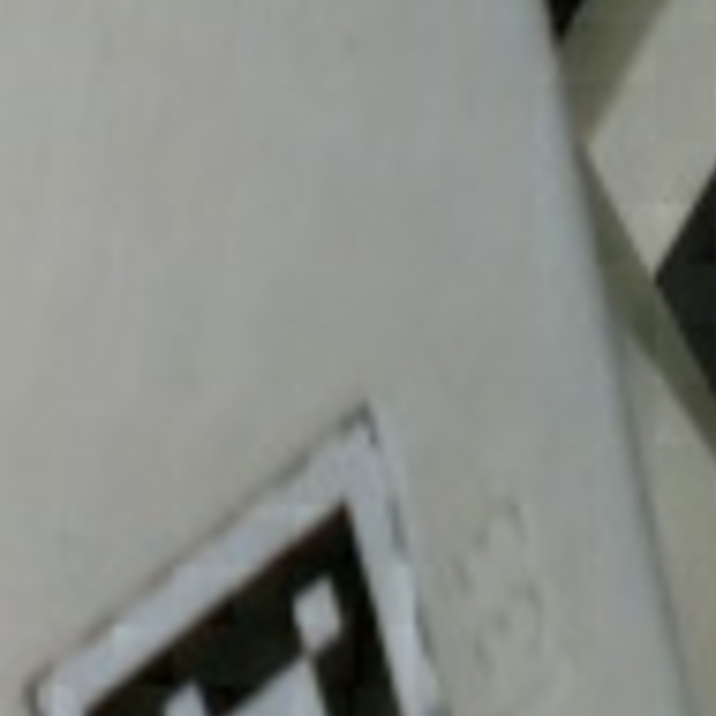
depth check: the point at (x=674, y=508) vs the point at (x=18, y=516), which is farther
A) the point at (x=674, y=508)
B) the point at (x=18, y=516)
A

